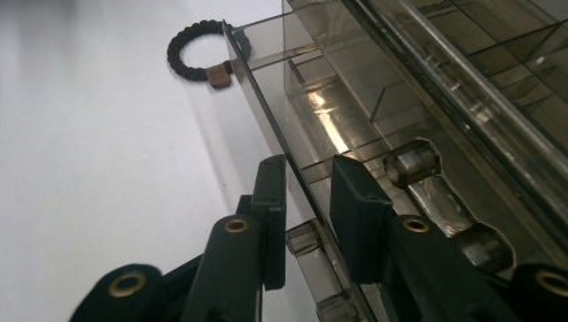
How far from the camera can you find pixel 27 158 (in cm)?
18.2

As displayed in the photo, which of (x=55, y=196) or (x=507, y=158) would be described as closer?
(x=507, y=158)

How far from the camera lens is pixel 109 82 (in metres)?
0.209

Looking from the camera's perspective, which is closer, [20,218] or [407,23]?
[407,23]

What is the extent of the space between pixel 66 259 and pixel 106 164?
57 millimetres

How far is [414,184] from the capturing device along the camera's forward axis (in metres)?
0.075

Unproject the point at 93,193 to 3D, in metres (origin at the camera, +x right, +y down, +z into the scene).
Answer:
(-0.112, 0.019, 0.170)

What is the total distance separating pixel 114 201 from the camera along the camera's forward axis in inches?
6.59

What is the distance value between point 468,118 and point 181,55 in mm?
207

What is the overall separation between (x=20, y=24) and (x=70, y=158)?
15.1 cm

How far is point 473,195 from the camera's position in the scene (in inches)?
2.63

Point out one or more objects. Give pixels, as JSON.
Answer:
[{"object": "clear knob", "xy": [411, 163]}]

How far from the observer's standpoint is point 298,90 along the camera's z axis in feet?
0.559

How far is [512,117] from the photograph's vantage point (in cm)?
6.0

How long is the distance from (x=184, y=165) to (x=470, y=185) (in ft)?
0.497

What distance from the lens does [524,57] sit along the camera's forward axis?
0.344 feet

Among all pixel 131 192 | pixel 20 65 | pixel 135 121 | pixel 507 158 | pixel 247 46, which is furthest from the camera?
pixel 20 65

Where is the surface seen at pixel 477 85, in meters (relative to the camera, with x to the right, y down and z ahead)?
(0.044, -0.017, 0.065)
